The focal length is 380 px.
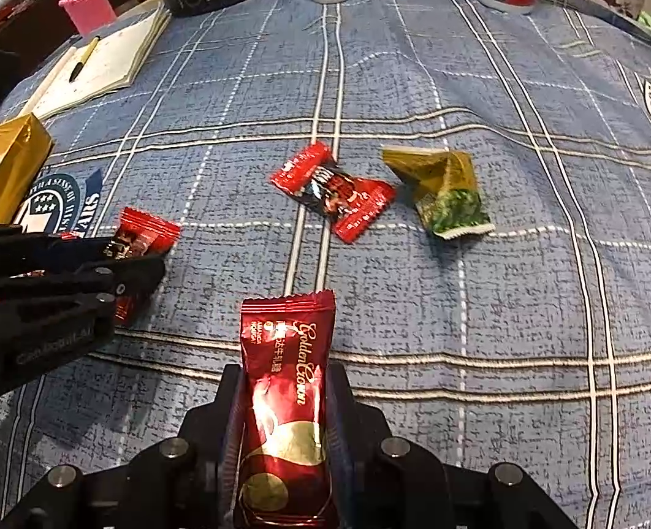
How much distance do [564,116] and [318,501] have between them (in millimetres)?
289

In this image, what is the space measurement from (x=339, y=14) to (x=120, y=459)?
0.405 metres

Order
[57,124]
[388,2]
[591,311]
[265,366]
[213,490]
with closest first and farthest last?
[213,490] < [265,366] < [591,311] < [57,124] < [388,2]

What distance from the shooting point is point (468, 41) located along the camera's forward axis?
285mm

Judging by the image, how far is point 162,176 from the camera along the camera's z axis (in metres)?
0.232

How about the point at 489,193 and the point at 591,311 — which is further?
the point at 489,193

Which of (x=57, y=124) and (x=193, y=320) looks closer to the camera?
(x=193, y=320)

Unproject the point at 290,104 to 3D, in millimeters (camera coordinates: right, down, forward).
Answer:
(-23, -113, 250)

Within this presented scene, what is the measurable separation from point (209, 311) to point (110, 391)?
2.66 inches

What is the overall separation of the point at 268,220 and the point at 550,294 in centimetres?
15.1

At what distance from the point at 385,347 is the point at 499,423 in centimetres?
6.2

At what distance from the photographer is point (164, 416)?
0.500 ft

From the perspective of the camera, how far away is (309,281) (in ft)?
0.589

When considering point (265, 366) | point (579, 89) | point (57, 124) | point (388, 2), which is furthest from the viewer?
point (388, 2)

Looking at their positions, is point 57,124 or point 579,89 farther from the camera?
point 57,124

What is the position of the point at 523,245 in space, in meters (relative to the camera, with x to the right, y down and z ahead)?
(0.103, -0.010, 0.177)

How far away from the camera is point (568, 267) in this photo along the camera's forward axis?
167 millimetres

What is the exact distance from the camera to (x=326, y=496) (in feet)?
0.301

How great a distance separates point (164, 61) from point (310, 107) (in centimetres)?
19.8

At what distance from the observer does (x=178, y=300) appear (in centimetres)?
18.3

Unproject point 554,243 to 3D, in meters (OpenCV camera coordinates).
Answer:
(0.122, -0.012, 0.173)

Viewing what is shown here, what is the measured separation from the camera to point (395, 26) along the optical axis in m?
0.297

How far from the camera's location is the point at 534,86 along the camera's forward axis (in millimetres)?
246
